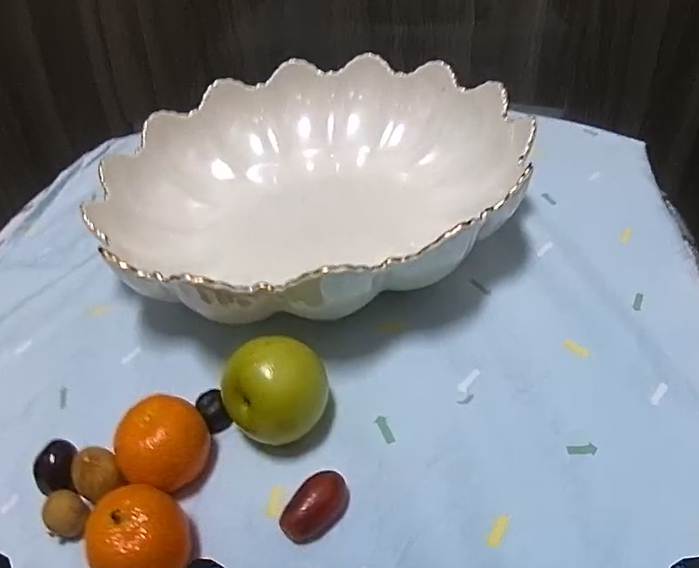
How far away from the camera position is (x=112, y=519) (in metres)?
0.182

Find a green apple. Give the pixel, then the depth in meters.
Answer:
[276, 390], 0.219 meters

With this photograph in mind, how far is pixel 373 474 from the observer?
22.0 centimetres

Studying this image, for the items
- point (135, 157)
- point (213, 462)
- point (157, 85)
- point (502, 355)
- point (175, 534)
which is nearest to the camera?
point (175, 534)

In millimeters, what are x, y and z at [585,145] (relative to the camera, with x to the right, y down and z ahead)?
(191, -125, 414)

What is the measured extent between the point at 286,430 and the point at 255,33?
0.550m

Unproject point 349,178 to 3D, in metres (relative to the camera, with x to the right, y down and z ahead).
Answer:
(-0.002, -0.081, 0.406)

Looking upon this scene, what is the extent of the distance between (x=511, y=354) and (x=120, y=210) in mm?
261

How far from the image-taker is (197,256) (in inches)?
13.75

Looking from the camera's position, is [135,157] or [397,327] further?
[135,157]

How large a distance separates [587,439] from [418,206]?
203 mm

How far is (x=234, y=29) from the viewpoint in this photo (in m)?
0.609

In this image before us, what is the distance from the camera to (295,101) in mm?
434

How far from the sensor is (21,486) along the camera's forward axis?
23.6 centimetres

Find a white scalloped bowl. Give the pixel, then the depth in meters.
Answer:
(231, 296), 0.243 meters

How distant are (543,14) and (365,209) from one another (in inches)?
14.48

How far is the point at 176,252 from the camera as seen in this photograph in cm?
34.8

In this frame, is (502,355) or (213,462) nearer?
(213,462)

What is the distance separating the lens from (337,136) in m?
0.429
